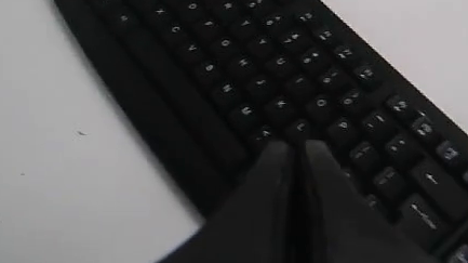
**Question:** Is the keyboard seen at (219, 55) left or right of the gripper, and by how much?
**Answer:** 4.2 centimeters to the left or so.

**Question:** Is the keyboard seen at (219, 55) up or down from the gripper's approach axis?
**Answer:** Shift down.

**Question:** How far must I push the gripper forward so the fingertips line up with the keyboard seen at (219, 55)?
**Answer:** Looks like 21.4 centimeters.

